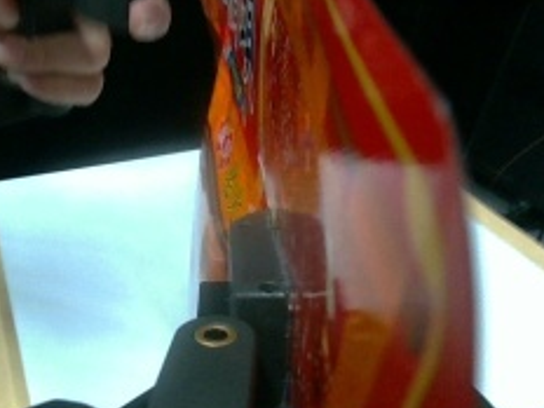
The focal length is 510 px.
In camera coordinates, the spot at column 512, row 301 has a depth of 50.6 centimetres.
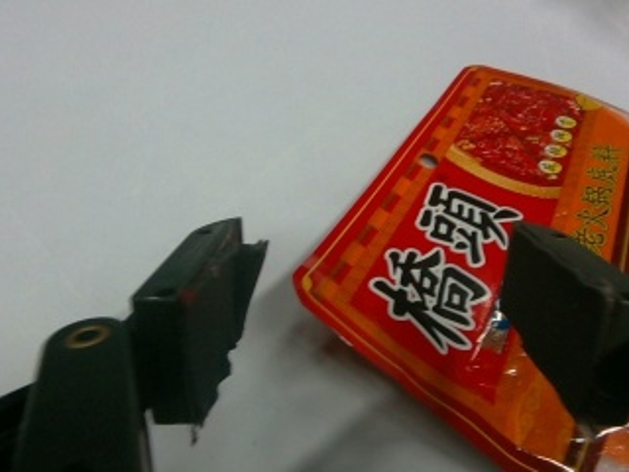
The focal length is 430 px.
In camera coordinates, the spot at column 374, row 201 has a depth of 14.9 centimetres.
